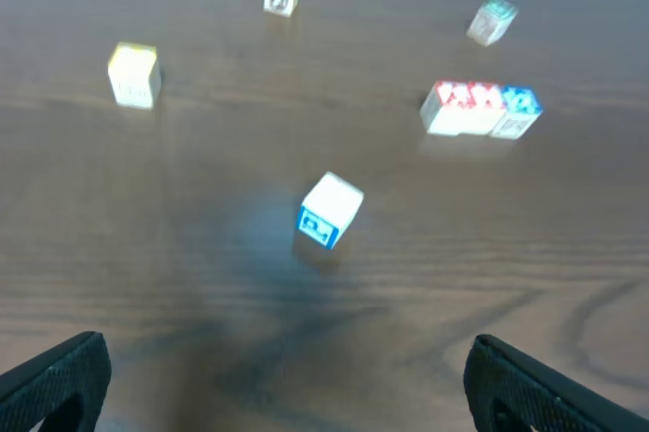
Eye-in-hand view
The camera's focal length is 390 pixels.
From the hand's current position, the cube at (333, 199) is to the right.
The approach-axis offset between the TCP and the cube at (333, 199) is 0.160m.
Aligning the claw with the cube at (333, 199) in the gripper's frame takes 0.032m to the right and 0.029m down.
